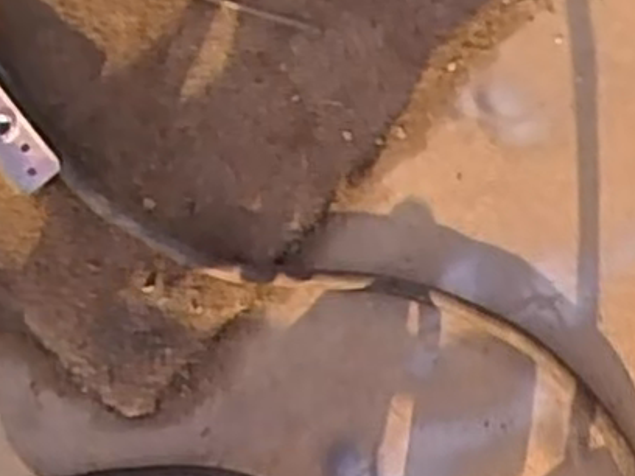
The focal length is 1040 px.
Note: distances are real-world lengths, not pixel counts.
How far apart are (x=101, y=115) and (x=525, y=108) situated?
10.67 inches

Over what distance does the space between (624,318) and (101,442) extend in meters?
0.310

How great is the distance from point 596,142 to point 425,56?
12.3 centimetres

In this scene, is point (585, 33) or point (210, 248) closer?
point (210, 248)

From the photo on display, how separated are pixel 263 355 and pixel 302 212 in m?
0.092

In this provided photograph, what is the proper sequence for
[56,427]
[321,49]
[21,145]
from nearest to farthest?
[56,427] → [21,145] → [321,49]

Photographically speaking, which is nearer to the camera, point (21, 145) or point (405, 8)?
point (21, 145)

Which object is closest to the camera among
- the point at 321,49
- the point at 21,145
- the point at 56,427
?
the point at 56,427

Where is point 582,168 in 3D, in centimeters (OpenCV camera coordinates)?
(16.7, -4.4, 65.5)

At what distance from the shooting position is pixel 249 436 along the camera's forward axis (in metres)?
0.567

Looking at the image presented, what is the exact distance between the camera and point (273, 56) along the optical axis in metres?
0.673

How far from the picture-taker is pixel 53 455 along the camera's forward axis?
1.830 feet

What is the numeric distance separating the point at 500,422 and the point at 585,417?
1.87 inches

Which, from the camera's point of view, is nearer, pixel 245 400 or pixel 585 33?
pixel 245 400

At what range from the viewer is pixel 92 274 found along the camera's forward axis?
1.955 ft

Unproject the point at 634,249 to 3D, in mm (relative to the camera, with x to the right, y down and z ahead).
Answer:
(193, 7, 635)

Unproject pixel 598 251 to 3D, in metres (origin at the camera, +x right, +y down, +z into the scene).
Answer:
(0.170, 0.008, 0.632)

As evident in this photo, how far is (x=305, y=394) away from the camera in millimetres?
582

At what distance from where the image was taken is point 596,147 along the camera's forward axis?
26.13 inches

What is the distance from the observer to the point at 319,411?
22.74 inches

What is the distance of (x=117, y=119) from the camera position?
64.4cm

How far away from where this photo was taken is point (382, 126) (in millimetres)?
660

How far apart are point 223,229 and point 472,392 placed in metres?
0.173
